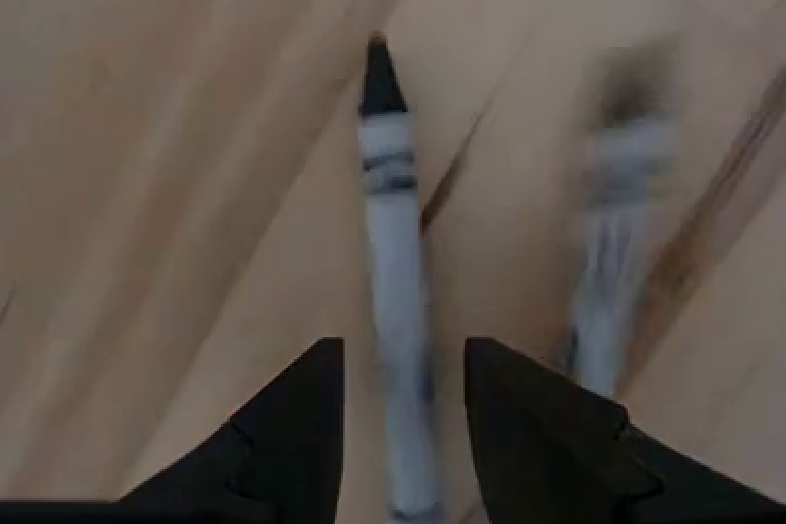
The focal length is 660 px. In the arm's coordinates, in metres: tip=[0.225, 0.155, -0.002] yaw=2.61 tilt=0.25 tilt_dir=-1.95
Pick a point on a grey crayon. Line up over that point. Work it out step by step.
Grey crayon: pixel (397, 291)
Going straight down, the gripper lands at: (417, 365)
Gap right in the picture: about -0.003 m
Gap up in the picture: about 0.013 m
Picture right, in the arm's axes = (cos(yaw), sin(yaw)) = (cos(2.61), sin(2.61)) = (-0.862, 0.507)
Picture up, in the arm's axes = (-sin(yaw), cos(yaw)) = (-0.507, -0.862)
Move = gap right * picture right + gap up * picture up = -0.003 * (-0.862, 0.507) + 0.013 * (-0.507, -0.862) = (-0.004, -0.013) m
Goal = tip + move = (0.225, 0.155) + (-0.004, -0.013) = (0.221, 0.142) m
Distance to move = sqrt((-0.004)^2 + (-0.013)^2) = 0.014 m
Lined up already (within 0.02 m)? 0.014 < 0.02, so yes
